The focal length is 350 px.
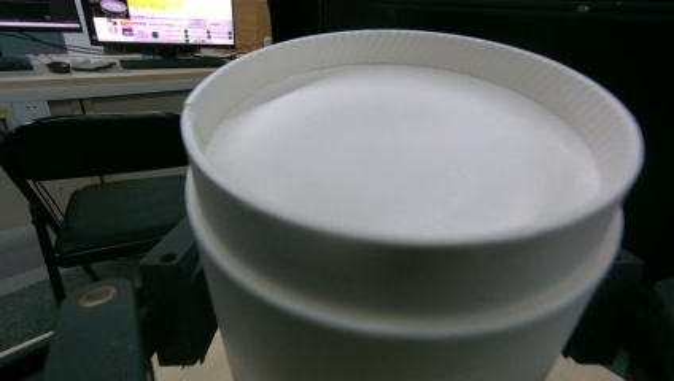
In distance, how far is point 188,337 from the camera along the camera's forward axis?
0.233ft

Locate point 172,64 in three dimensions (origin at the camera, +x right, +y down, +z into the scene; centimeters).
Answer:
(-71.4, -54.9, 148.6)

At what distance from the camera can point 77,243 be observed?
2.905ft

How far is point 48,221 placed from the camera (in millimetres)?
898

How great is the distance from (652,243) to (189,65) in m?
1.715

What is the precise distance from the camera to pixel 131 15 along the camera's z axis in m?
1.401

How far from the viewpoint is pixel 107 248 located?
0.905m

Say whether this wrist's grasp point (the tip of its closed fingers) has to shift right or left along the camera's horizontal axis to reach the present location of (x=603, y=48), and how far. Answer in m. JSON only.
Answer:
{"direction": "right", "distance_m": 0.640}

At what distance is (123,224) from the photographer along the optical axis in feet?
3.159

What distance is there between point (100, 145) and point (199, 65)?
87.2cm

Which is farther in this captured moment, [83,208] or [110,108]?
[110,108]

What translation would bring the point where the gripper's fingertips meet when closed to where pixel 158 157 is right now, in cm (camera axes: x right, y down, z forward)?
(-46.3, -9.1, 75.6)

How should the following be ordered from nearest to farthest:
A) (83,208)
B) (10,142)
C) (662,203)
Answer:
(10,142) < (662,203) < (83,208)

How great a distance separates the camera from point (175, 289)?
68 millimetres

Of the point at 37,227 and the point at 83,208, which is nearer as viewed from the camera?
the point at 37,227

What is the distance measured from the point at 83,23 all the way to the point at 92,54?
0.130 meters

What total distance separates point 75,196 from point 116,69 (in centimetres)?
56.8

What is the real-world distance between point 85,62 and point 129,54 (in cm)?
24.5

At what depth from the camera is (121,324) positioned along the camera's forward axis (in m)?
0.057

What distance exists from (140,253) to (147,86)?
0.677 metres

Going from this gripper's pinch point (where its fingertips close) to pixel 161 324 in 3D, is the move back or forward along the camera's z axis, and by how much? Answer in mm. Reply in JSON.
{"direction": "back", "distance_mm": 43}

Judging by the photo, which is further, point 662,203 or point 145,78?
point 145,78

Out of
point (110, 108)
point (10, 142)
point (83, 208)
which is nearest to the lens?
point (10, 142)

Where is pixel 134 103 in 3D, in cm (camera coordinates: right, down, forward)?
(-77.2, -33.1, 130.4)

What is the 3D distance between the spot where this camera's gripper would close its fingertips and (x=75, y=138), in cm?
86.6

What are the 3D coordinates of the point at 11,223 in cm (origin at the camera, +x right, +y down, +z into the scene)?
(-115.1, 11.4, 121.2)

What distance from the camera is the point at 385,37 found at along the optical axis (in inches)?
4.20
